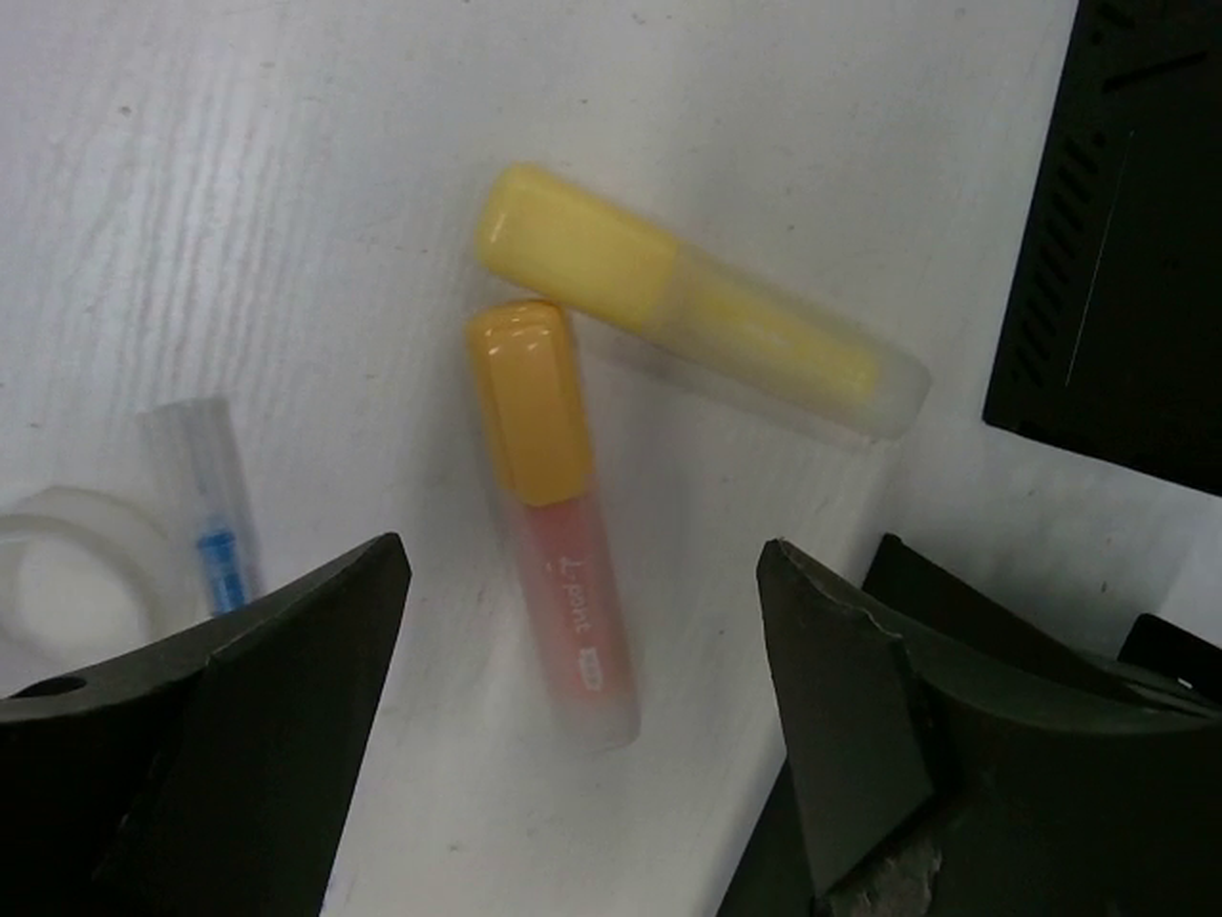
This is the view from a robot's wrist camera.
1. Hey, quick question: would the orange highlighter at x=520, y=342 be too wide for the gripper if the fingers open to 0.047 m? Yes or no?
No
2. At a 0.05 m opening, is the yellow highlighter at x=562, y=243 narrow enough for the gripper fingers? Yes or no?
Yes
